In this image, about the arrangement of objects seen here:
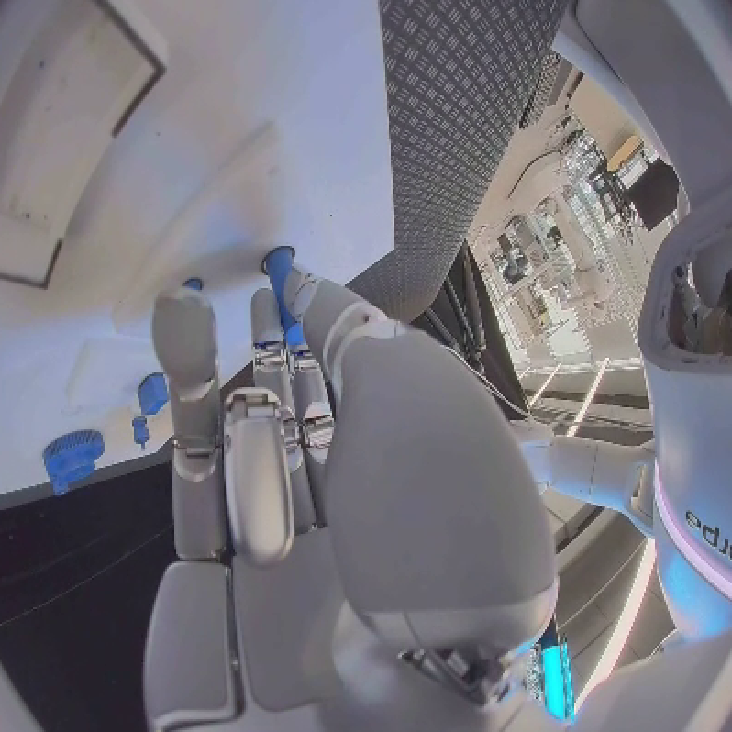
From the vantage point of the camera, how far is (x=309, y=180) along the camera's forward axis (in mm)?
110

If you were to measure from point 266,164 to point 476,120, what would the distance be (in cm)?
13.7

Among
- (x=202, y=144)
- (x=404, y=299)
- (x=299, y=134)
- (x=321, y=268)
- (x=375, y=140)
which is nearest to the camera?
(x=202, y=144)

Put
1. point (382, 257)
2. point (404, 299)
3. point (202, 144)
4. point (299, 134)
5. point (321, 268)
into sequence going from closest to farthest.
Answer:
1. point (202, 144)
2. point (299, 134)
3. point (321, 268)
4. point (382, 257)
5. point (404, 299)

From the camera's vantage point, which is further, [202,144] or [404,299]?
[404,299]

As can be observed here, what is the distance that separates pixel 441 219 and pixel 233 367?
0.809 feet

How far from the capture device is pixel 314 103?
0.077 meters

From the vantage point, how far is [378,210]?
16.7 cm

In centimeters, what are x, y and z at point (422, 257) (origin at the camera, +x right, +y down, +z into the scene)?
(7.2, -11.0, 30.1)

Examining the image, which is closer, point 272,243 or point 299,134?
point 299,134

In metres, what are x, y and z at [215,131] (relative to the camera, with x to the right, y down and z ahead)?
(-0.051, -0.065, 0.062)

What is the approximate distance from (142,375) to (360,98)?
7.41 inches

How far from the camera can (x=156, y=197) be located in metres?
0.062

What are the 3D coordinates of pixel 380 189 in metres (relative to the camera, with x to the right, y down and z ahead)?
(0.010, -0.093, 0.149)

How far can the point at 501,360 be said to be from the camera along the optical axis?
4.192 ft

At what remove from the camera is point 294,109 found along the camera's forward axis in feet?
0.243

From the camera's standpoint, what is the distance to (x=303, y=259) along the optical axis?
16.0 centimetres

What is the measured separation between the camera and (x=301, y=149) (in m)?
0.092

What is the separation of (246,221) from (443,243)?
0.253 metres

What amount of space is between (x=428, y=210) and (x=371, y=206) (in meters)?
0.076

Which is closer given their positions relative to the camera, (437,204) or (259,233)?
(259,233)

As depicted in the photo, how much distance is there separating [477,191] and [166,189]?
250 mm

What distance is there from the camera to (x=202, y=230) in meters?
0.089
